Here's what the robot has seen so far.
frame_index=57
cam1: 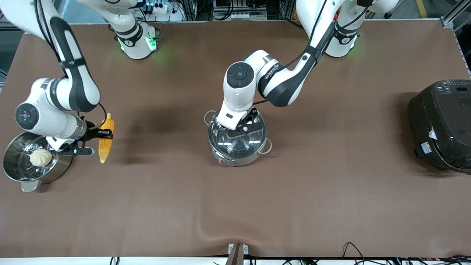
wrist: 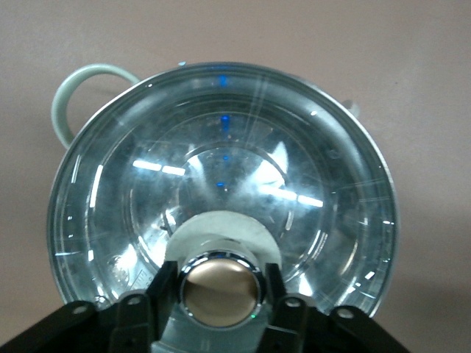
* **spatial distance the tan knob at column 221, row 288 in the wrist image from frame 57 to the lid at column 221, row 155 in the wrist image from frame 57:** 12.5 cm
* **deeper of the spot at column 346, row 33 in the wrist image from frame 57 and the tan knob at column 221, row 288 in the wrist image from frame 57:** the spot at column 346, row 33 in the wrist image from frame 57
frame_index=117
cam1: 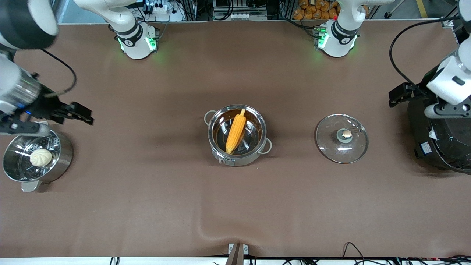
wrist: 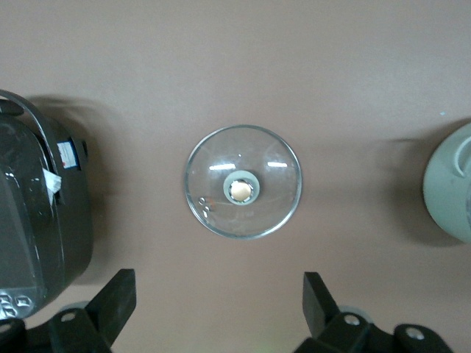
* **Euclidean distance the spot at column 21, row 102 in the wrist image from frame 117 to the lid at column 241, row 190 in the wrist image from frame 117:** 38.1 cm
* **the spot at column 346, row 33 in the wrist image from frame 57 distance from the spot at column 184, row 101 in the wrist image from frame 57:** 21.0 cm
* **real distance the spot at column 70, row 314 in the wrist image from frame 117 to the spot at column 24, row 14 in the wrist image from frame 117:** 66.6 cm
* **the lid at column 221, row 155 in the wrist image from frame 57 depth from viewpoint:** 23.7 cm
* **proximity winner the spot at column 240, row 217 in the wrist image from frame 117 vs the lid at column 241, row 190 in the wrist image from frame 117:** the lid at column 241, row 190 in the wrist image from frame 117
